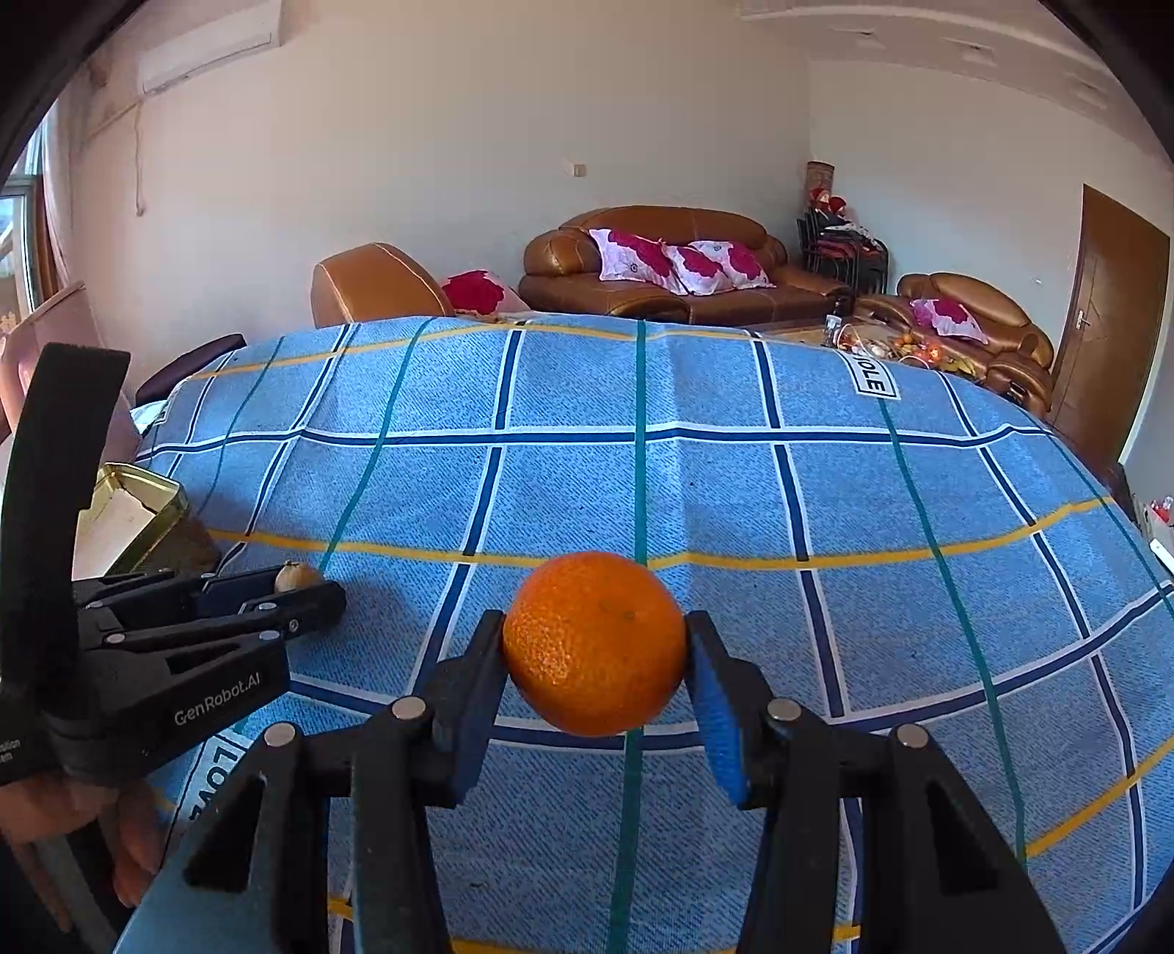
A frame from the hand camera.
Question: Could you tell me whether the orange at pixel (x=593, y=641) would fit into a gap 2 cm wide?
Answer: No.

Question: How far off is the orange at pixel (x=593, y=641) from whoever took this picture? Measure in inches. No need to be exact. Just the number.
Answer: 4

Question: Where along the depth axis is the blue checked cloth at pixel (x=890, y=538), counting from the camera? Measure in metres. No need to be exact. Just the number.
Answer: 0.19

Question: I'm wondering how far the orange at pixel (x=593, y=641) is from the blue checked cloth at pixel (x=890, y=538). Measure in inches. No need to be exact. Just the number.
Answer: 7

